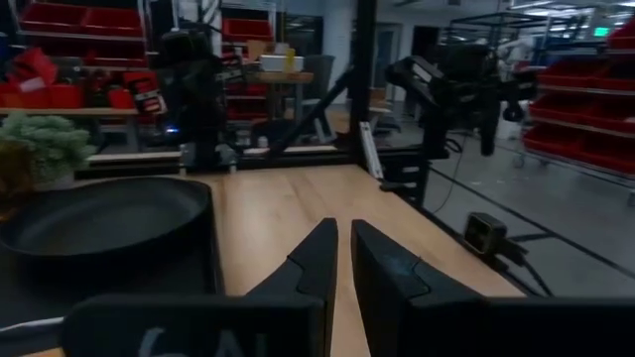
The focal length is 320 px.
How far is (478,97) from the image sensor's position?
721mm

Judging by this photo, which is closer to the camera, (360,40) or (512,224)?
(360,40)

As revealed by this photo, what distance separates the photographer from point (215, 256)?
0.40 meters

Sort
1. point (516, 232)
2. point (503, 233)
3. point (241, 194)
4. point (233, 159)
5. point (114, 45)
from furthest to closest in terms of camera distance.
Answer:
1. point (114, 45)
2. point (516, 232)
3. point (233, 159)
4. point (241, 194)
5. point (503, 233)

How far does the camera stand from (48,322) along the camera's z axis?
30.3 cm

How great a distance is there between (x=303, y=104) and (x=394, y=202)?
85.75 inches

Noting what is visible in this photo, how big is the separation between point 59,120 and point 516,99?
91.4 cm

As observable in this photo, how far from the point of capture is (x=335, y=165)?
83.2 centimetres

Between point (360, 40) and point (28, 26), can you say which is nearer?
point (360, 40)

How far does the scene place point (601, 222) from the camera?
2.78m

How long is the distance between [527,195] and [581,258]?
1.09 metres

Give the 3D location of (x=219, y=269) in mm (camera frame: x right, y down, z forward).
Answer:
(-116, 102, 372)

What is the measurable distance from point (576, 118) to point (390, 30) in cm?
280.9

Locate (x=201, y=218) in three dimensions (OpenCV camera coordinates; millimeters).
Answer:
(-174, 55, 474)

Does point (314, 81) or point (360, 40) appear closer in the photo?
point (360, 40)

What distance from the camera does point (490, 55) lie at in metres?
0.73

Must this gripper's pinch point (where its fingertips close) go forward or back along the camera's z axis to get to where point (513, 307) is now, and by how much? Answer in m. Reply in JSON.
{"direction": "back", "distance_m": 0.074}

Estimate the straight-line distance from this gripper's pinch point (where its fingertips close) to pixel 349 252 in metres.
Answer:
0.35

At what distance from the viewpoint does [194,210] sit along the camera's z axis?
1.762 feet

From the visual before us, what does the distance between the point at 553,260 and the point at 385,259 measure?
9.175 feet

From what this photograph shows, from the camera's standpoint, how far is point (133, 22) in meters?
3.28

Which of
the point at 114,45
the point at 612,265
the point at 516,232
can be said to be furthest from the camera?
the point at 114,45

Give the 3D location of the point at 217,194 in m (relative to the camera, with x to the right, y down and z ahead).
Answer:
(-0.195, 0.025, 0.614)

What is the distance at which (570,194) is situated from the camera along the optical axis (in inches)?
132.67

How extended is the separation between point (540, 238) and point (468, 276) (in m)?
2.62

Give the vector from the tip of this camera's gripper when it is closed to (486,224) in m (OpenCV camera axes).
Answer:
(0.212, 0.038, 0.315)

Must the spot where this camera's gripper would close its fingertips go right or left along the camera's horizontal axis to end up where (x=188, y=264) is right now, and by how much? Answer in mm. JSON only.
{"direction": "left", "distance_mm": 176}
